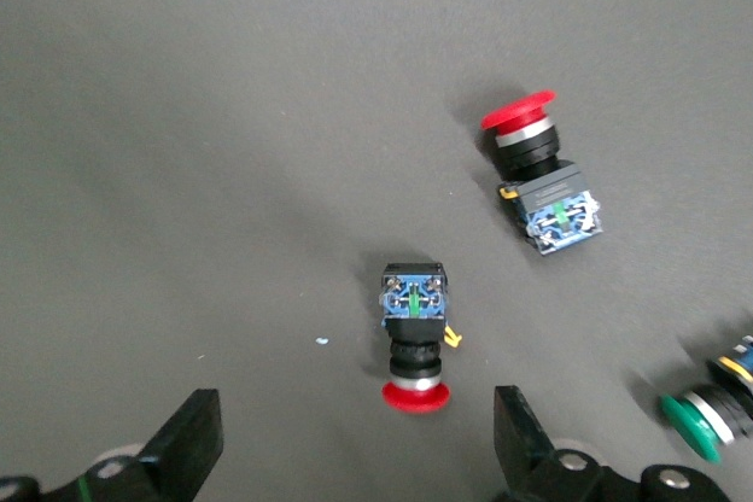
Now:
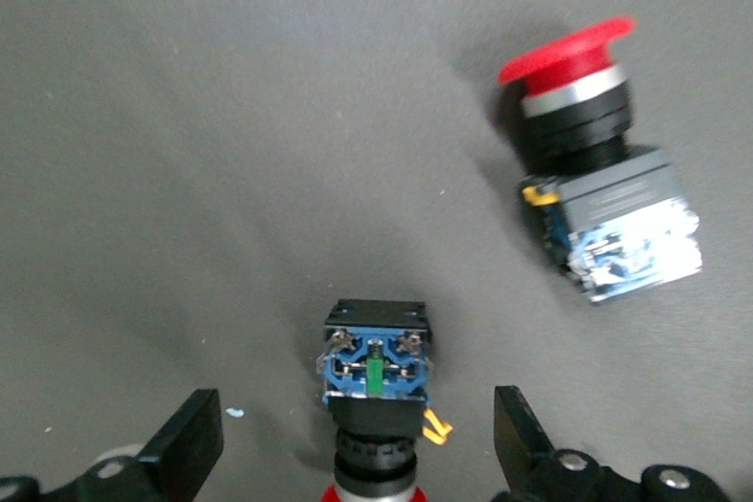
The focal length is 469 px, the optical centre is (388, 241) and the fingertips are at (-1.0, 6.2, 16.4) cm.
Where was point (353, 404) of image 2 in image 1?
[402, 322]
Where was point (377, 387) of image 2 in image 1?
[415, 312]
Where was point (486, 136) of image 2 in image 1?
[476, 158]
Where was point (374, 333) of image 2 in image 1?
[413, 278]
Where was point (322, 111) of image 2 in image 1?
[374, 146]
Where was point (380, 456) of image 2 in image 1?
[419, 354]
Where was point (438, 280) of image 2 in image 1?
[450, 248]
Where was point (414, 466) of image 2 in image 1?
[439, 362]
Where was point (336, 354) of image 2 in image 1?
[390, 292]
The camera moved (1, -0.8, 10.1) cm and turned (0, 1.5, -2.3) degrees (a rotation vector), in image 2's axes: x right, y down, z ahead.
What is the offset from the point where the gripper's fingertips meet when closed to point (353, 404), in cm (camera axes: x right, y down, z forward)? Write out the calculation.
Match in image 1: (402, 322)
Lens distortion: small
Without the rotation = (402, 322) rotated by (0, -1.5, 2.3) degrees = (386, 322)
Parallax in y = 322 - 404 = -82 px
Pixels from centre = 322 - 241 = 81 px
Depth = (focal length * move down - pixels from centre * move ahead) / parallax = (469 * (-0.8) - 81 * 10.1) / (-82) = (-375.2 - 818.1) / (-82) = -1193.3 / (-82) = 14.6 cm
Right of the camera = (x - centre x) * depth / focal length = (353 - 388) * 14.6 / 469 = -1.1 cm
Down from the camera = (y - centre y) * depth / focal length = (404 - 241) * 14.6 / 469 = 5.1 cm
From the fingertips = (right, down, depth) - fingertips = (-1.1, 5.1, 14.6) - (-1.0, 6.2, 16.4) = (-0.1, -1.1, -1.8) cm
If I closed now, would that point be between the fingertips? maybe
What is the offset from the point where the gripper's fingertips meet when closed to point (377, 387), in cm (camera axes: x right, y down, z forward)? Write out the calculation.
Match in image 1: (415, 312)
Lens distortion: small
Without the rotation = (415, 312) rotated by (0, -1.5, 2.3) degrees = (400, 313)
Parallax in y = 313 - 387 = -74 px
Pixels from centre = 313 - 241 = 72 px
Depth = (focal length * move down - pixels from centre * move ahead) / parallax = (469 * (-0.8) - 72 * 10.1) / (-74) = (-375.2 - 727.2) / (-74) = -1102.4 / (-74) = 14.9 cm
Right of the camera = (x - centre x) * depth / focal length = (377 - 388) * 14.9 / 469 = -0.3 cm
Down from the camera = (y - centre y) * depth / focal length = (387 - 241) * 14.9 / 469 = 4.6 cm
From the fingertips = (right, down, depth) - fingertips = (-0.3, 4.6, 14.9) - (-1.0, 6.2, 16.4) = (0.7, -1.6, -1.5) cm
If I closed now, would that point be between the fingertips? maybe
